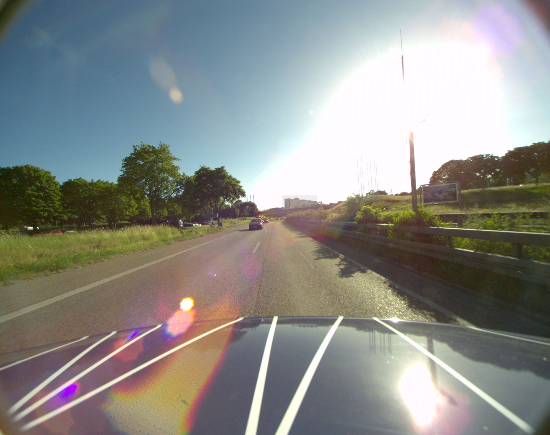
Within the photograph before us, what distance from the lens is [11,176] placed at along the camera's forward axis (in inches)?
1649

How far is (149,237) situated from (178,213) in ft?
190

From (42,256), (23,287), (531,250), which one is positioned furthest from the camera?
(42,256)

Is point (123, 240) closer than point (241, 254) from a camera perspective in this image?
No

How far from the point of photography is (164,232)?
17555 mm

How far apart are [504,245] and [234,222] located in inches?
2104

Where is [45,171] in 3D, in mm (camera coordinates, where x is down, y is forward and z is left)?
(-11334, 46038, 54977)

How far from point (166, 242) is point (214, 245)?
11.3 feet

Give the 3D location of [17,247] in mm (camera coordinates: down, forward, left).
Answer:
(1497, 10307, 13825)

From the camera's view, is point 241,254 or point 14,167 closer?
point 241,254

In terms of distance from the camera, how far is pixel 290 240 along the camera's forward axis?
1318 centimetres

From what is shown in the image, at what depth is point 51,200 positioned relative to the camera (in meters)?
44.7

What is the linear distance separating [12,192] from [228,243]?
207ft

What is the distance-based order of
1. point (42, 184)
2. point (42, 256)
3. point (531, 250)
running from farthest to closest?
1. point (42, 184)
2. point (42, 256)
3. point (531, 250)

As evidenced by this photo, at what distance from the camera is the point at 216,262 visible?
25.0 feet

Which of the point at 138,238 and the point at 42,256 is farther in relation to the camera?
the point at 138,238

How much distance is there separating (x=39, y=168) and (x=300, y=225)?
6346 cm

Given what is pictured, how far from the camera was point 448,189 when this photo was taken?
52407mm

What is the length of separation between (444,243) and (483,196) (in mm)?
71768

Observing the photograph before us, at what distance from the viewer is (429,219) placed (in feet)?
18.8

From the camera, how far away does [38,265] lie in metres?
6.73

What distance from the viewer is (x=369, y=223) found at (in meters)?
8.29

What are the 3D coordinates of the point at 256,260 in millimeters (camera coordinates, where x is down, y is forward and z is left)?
(1625, 7664, 772)
